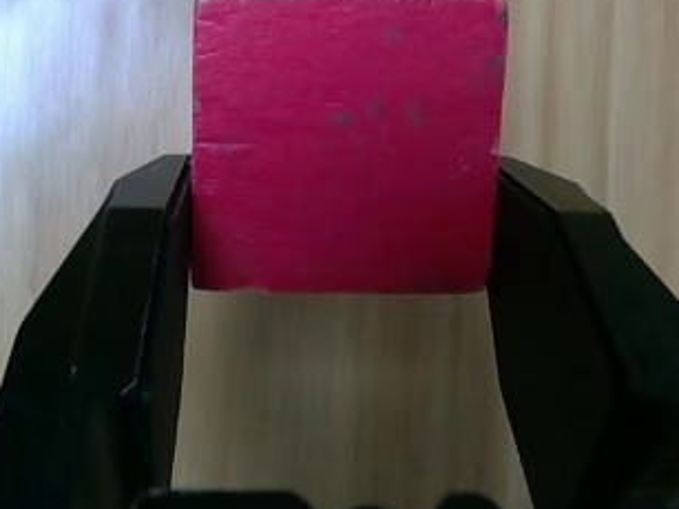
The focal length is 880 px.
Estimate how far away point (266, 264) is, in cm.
11.8
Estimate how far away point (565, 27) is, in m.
0.177
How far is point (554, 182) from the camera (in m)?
0.120
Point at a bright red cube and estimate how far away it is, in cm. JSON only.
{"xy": [348, 136], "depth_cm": 11.4}
